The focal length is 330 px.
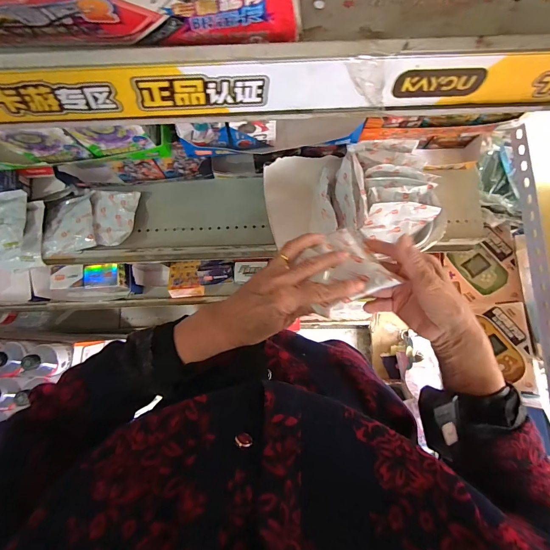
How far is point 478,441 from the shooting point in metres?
0.313

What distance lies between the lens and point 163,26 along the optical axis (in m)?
0.145

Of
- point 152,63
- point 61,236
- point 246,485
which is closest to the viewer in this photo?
point 152,63

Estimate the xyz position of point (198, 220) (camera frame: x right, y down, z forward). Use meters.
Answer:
(-0.125, -0.089, 0.543)

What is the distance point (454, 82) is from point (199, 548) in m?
0.280

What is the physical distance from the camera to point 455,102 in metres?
0.183

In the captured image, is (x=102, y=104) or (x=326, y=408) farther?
(x=326, y=408)

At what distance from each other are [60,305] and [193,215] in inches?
19.89

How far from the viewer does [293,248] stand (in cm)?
33.3

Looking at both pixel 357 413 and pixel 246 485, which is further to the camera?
pixel 357 413

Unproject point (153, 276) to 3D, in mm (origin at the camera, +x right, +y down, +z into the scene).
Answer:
(-298, 5, 810)

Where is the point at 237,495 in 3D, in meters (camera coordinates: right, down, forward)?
(-0.023, 0.135, 0.202)

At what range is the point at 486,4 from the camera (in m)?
0.169

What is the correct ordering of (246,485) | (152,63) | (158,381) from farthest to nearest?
1. (158,381)
2. (246,485)
3. (152,63)

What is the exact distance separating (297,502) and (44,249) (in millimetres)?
524

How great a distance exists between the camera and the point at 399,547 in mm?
186

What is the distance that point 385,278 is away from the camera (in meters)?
0.334

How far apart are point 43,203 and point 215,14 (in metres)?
0.518

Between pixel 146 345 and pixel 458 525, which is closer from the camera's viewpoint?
pixel 458 525

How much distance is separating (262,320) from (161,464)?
14.0 cm

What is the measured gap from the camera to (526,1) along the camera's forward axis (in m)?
0.169

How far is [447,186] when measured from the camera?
55.5 centimetres

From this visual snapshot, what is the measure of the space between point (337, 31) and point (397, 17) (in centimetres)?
3.3
